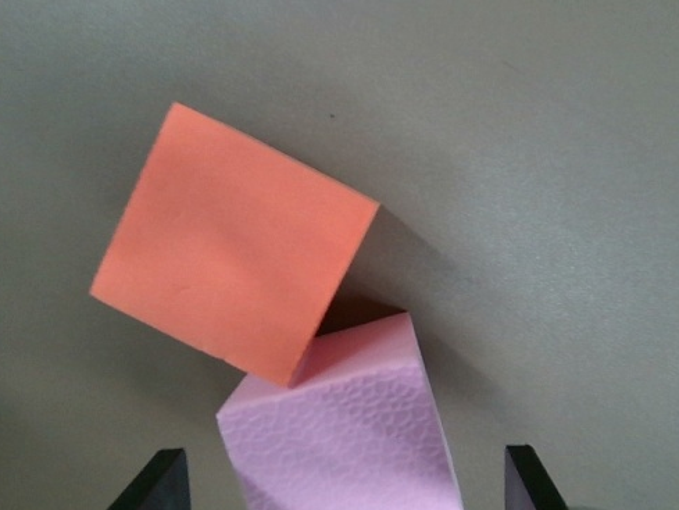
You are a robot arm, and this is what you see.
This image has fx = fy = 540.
* **real distance the pink block at pixel column 350, row 471 to pixel column 14, row 382 (cm):** 15.8
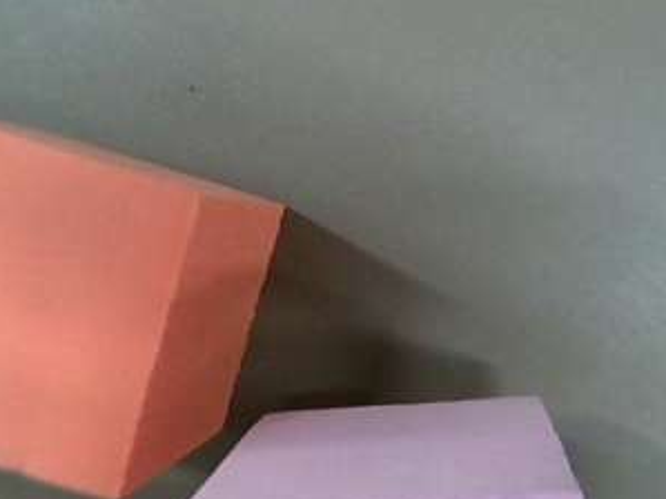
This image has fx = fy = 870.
* **real distance pixel column 103, row 357 to pixel column 364, row 299 (cm):** 7.2
